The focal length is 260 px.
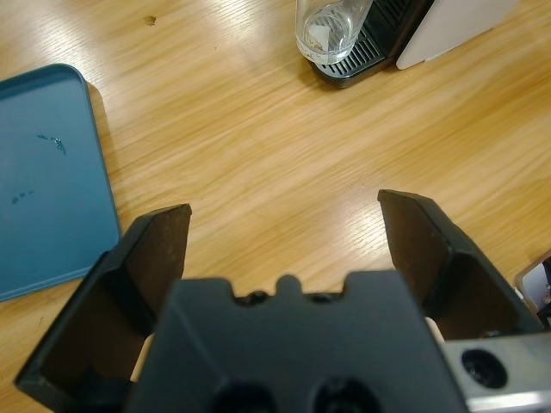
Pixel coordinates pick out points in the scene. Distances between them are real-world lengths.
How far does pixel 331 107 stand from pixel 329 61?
0.05m

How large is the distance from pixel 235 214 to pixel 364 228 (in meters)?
0.14

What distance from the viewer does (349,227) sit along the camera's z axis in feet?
0.92

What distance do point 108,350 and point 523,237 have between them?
39.4 cm

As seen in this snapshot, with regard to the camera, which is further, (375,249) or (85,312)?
(375,249)

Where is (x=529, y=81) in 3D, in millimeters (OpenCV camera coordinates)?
(323, -184, 319)

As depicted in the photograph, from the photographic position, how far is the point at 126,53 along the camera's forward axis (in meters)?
0.29

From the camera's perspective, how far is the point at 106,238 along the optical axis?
10.38 inches

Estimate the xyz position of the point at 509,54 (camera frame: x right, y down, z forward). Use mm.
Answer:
(299, -221, 323)

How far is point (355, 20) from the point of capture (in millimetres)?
229

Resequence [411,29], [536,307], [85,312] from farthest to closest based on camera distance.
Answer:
[536,307], [411,29], [85,312]

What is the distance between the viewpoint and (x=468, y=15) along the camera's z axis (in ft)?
0.84

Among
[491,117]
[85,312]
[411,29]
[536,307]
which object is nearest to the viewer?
[85,312]

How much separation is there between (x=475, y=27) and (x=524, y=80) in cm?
9.9

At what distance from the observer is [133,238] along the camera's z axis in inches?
3.30

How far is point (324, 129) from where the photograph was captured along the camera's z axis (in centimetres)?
29.4

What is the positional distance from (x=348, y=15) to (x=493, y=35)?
255mm

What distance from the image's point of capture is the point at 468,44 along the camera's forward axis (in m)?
0.32

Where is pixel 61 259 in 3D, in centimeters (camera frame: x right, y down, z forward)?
(-22.5, 3.7, 25.9)

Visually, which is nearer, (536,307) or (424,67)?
(536,307)

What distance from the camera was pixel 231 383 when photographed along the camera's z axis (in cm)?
4.0

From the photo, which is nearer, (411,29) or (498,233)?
(411,29)

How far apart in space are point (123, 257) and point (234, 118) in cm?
25.0
